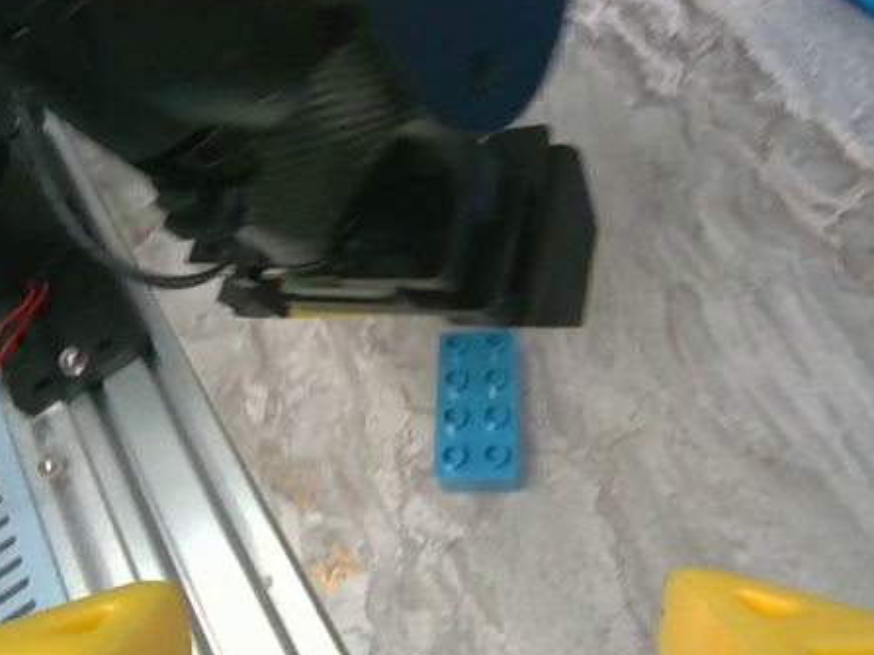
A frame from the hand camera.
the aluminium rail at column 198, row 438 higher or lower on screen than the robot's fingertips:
higher
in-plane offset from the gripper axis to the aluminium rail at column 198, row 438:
left: 4 inches; down: 5 inches
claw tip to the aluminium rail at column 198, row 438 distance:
11 inches
